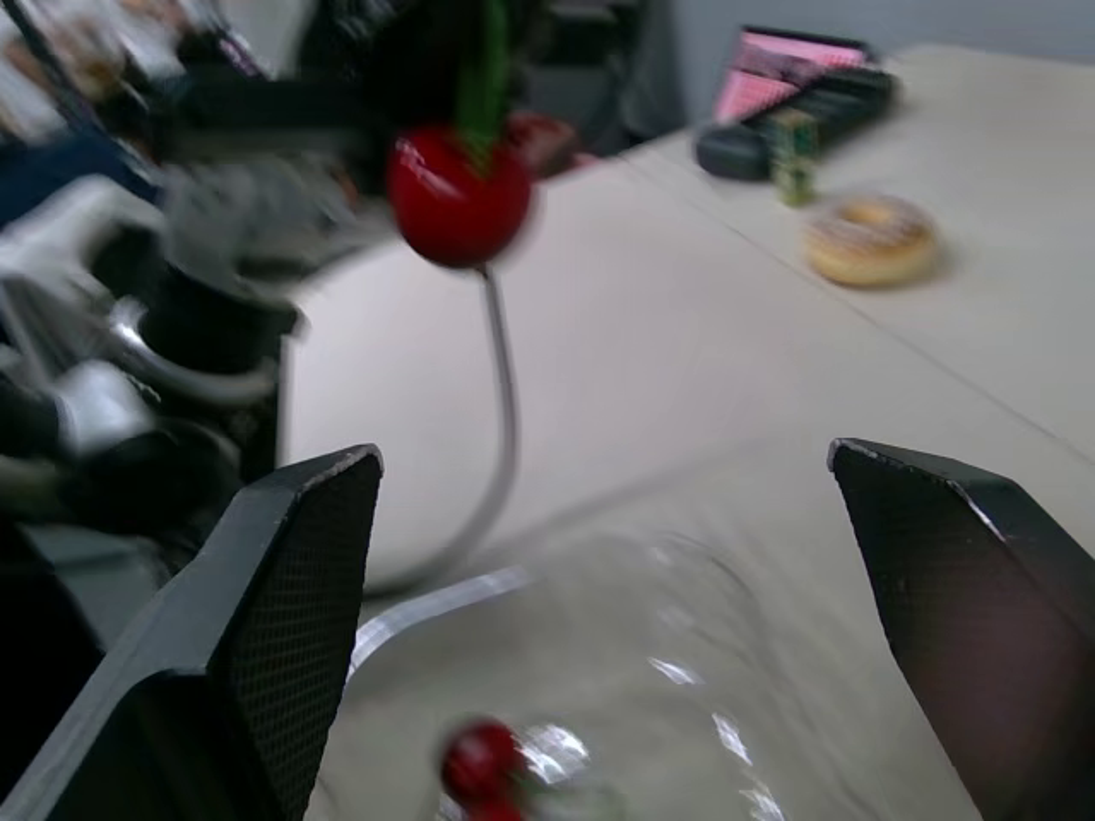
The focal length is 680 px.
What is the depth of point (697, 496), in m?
0.342
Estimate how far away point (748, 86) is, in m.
1.089
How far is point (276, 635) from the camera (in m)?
0.065
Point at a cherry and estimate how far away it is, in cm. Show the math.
Location: (462, 212)
Endpoints: (389, 179), (523, 220)
Apparent size = √((523 − 389)² + (220 − 179)²) = 140 px
True size ≈ 2.9 cm
Distance from the camera = focal length × true size / apparent size = 680 × 2.9 / 140 = 14.1 cm
